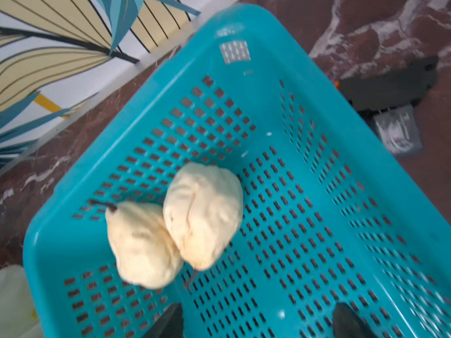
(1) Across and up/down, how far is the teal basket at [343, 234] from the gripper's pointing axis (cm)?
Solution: Go 7.6 centimetres to the right and 3.4 centimetres down.
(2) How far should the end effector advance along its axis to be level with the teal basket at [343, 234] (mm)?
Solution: Around 97 millimetres to go.
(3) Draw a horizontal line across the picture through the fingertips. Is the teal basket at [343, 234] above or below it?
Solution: The teal basket at [343, 234] appears above the fingertips in the picture.
